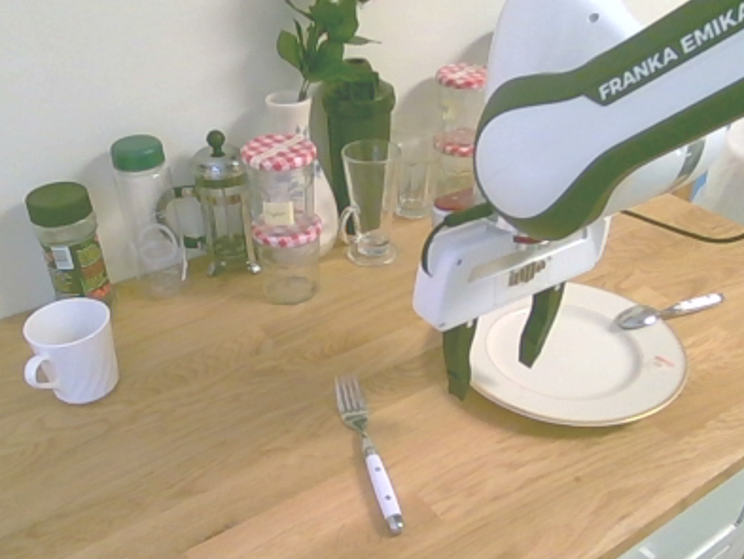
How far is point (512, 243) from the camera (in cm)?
59.9
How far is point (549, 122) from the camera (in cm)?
41.2
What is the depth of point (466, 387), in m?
0.680
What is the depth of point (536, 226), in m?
0.447
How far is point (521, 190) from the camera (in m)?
0.434
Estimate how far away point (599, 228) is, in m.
0.653
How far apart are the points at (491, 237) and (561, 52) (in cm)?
14.5
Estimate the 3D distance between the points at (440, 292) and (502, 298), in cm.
7.5
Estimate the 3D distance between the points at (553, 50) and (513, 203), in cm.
13.2
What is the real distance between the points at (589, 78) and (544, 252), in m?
0.252
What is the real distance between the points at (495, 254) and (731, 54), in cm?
27.0
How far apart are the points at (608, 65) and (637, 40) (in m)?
0.018
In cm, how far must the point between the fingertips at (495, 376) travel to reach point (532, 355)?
4.3
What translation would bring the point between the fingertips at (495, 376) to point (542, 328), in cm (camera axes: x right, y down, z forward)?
4.2, -4.5, -1.5
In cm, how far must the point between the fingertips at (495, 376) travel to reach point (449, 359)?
6.5
